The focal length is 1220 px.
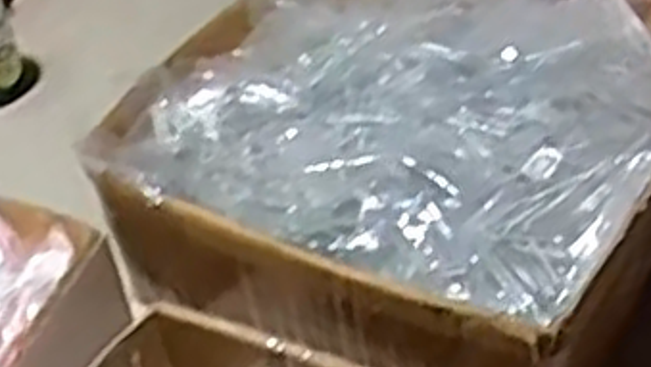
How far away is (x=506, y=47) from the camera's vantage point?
2.341ft

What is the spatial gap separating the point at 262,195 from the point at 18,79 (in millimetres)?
357

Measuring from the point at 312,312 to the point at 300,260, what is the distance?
0.119 ft

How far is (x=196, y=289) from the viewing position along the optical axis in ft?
2.411

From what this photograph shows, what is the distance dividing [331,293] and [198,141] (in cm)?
12.9

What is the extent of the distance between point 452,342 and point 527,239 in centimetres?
7.8

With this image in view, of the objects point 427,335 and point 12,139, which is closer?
point 427,335

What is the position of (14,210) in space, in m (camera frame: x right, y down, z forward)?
(-0.183, 0.016, 0.735)

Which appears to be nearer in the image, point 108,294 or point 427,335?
point 427,335

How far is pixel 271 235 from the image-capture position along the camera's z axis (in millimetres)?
669

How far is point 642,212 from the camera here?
2.122 feet

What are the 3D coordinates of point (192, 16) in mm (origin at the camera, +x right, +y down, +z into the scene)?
(-105, -133, 976)

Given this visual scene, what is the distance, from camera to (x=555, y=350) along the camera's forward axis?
59.9 centimetres

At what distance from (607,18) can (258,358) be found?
11.88 inches

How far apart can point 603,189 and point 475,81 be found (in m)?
0.108

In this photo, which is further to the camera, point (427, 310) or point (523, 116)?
point (523, 116)

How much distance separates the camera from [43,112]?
96.2cm

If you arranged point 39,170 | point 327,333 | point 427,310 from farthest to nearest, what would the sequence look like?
point 39,170, point 327,333, point 427,310

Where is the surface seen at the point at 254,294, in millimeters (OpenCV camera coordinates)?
(-40, 64, 702)

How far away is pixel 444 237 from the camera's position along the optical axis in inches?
25.80

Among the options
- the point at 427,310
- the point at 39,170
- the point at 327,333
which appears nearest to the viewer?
the point at 427,310

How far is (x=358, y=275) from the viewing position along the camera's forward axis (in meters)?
0.637

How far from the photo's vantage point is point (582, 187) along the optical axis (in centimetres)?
67.7
